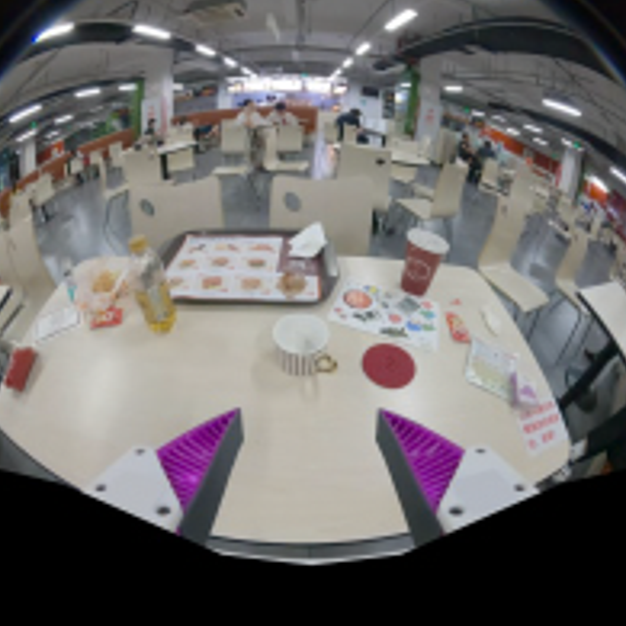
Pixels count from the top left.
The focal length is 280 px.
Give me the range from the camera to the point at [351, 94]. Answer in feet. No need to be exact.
around 18 feet
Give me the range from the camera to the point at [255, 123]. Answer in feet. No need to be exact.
around 11 feet
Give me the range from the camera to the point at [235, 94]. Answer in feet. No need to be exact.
around 17 feet
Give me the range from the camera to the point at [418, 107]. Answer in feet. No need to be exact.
around 16 feet
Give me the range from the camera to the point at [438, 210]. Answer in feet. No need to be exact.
around 6 feet
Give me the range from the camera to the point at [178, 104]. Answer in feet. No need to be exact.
around 16 feet
